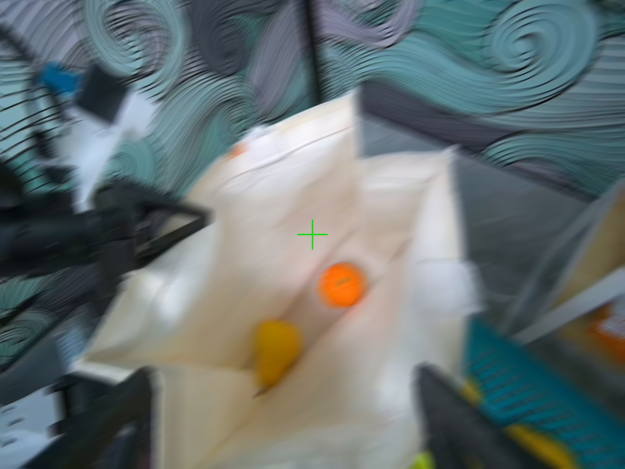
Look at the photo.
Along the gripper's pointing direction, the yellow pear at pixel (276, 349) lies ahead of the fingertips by 8.4 inches.
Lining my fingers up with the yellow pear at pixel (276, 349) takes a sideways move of 0.2 inches to the left.
